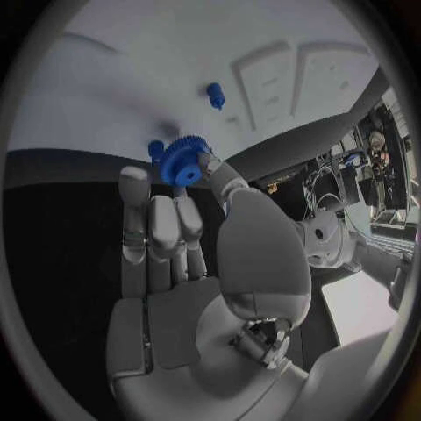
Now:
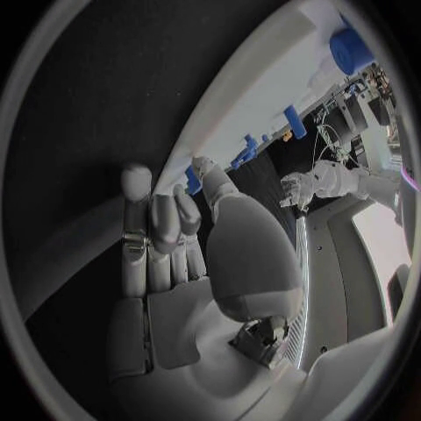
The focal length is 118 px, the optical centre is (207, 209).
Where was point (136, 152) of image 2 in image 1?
moved
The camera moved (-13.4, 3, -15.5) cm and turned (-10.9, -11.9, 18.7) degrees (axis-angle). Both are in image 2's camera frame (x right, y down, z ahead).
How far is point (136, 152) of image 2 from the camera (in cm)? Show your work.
Same point in image 1: it moved, so can't triangulate
Estimated depth: about 6.6 cm
